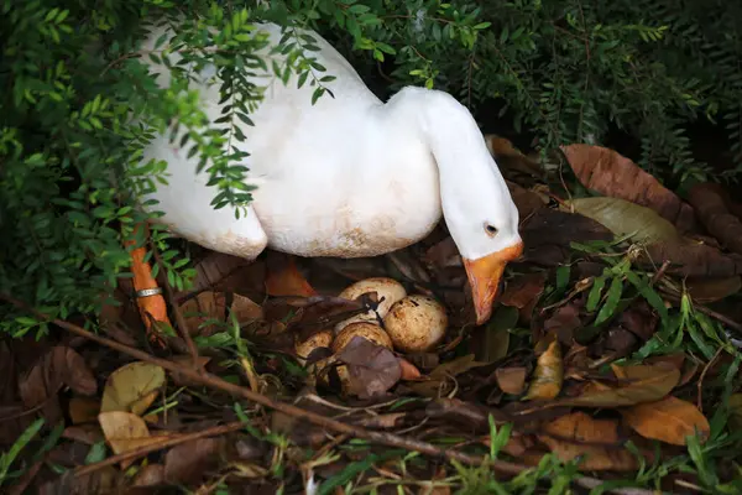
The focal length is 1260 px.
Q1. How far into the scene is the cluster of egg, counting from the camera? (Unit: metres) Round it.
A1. about 1.5 m

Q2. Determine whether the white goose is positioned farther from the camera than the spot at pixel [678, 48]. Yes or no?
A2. no

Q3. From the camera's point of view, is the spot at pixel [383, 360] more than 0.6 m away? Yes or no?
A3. yes

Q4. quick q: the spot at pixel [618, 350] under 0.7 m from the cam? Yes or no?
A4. no

